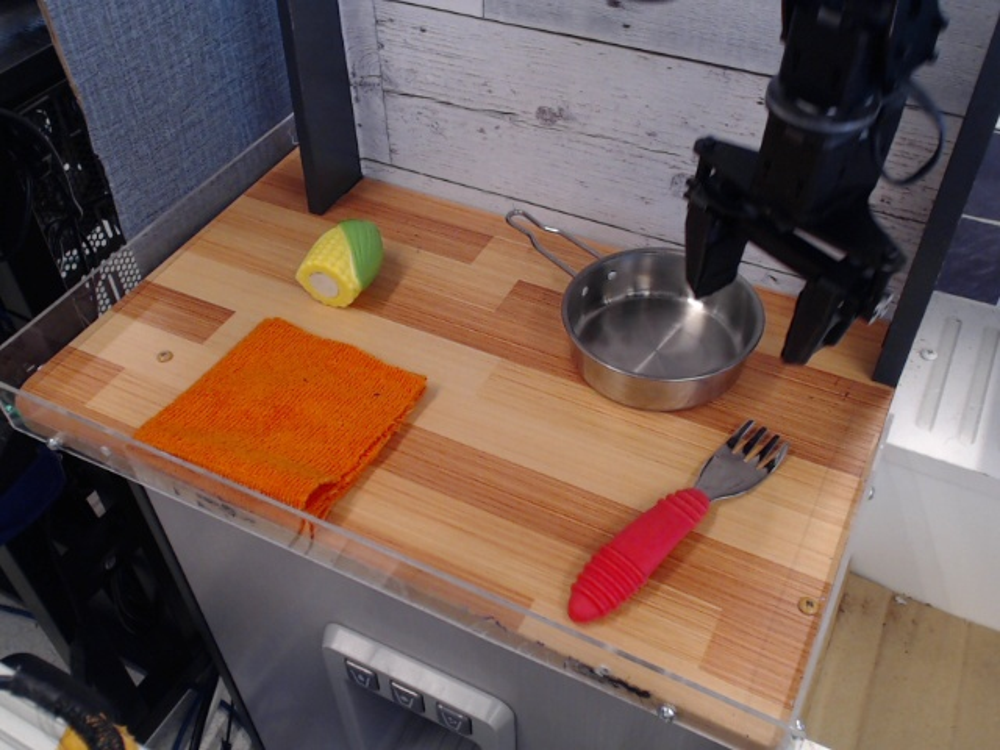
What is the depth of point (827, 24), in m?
0.315
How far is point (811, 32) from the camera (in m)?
0.320
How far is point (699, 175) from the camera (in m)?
0.410
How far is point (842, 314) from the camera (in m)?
0.375
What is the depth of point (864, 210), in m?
0.369
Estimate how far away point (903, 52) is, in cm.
31.6
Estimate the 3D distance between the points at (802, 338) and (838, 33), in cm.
12.3
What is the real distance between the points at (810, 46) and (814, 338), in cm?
11.5
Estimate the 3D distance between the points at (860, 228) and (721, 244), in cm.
6.9
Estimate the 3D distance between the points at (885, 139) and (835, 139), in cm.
3.7
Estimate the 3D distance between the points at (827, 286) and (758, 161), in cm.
5.5
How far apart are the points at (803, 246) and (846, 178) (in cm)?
3.2
